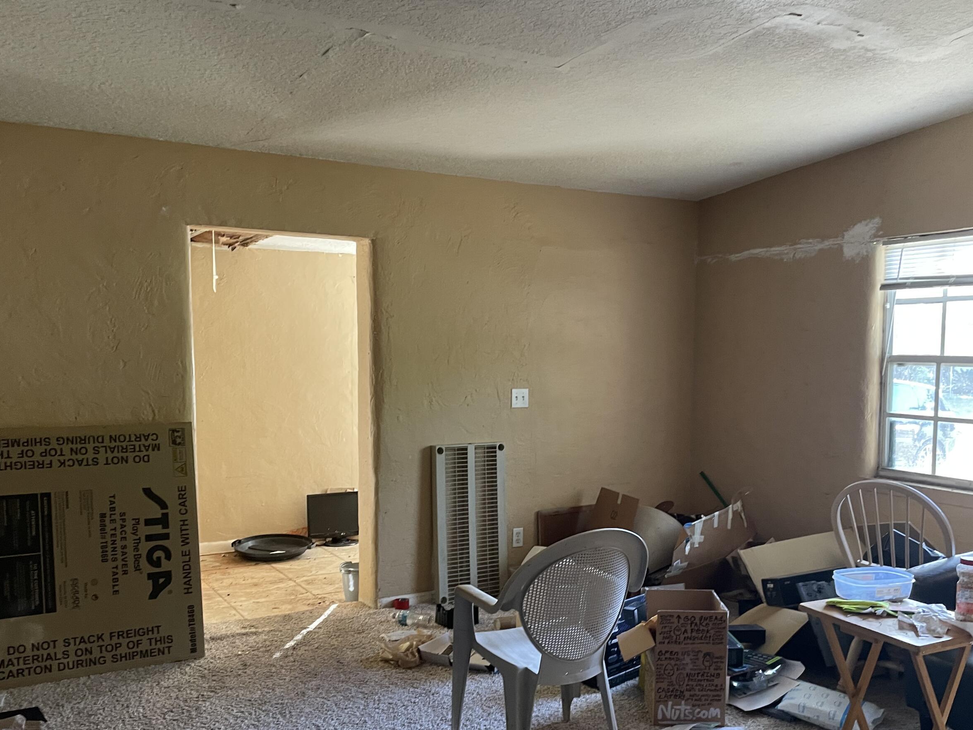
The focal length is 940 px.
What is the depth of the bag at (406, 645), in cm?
439.6
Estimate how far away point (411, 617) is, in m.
4.884
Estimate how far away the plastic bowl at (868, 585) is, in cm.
317.0
